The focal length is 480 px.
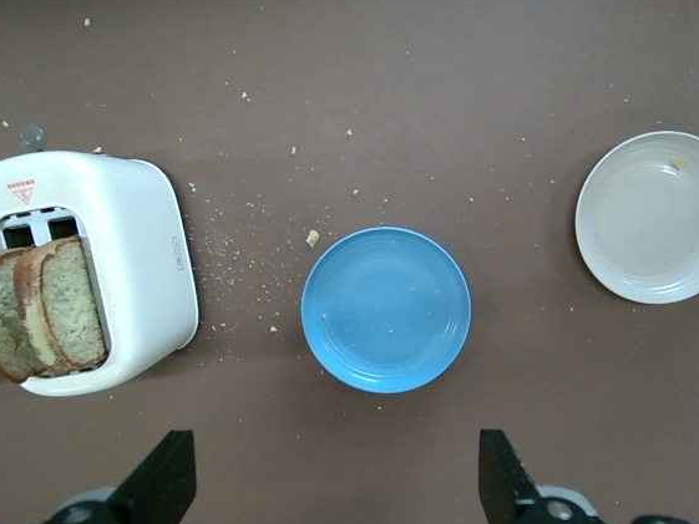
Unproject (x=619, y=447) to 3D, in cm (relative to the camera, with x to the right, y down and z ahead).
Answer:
(34.0, 23.4, 59.1)

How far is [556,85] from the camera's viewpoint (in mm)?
548

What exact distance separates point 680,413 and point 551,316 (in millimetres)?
208

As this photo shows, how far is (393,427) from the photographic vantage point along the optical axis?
604 millimetres

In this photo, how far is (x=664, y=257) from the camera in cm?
54.8

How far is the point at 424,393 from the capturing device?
597mm

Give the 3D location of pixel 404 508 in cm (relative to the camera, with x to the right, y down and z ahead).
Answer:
(7.1, 31.6, 61.5)

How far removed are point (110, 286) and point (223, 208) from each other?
0.600 ft

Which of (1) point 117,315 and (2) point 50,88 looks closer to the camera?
(1) point 117,315

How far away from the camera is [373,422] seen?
1.984ft

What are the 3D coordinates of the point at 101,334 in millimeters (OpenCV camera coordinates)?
(-223, 65, 443)

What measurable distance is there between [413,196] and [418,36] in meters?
0.184

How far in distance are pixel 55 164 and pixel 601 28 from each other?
23.13 inches

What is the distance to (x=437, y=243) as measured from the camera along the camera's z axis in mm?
576

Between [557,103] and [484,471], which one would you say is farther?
[557,103]

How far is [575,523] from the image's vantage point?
9.8cm

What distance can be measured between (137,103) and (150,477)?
0.551m

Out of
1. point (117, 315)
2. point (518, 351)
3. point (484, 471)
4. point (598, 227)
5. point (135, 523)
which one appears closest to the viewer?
point (135, 523)

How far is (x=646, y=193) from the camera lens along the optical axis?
538 mm

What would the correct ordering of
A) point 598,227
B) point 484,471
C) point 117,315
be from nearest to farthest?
1. point 484,471
2. point 117,315
3. point 598,227

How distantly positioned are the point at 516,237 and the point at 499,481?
48.4 centimetres

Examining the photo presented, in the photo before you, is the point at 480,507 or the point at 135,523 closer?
the point at 135,523

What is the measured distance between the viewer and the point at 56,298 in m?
0.402
